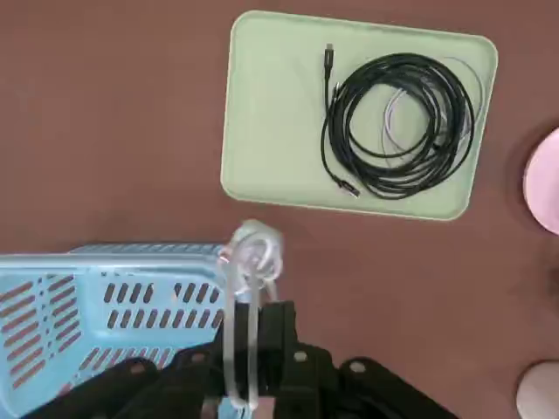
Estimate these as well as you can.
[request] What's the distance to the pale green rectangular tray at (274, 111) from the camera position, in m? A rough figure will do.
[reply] approximately 0.49 metres
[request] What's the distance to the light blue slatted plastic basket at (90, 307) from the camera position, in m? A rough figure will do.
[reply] approximately 0.55 metres
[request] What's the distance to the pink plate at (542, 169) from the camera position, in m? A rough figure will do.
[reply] approximately 0.50 metres
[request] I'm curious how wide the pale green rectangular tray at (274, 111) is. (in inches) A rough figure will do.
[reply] approximately 11 inches
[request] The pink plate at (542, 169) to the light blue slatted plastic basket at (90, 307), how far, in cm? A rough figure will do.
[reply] approximately 74 centimetres
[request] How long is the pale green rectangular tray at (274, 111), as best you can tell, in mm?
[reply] approximately 382 millimetres
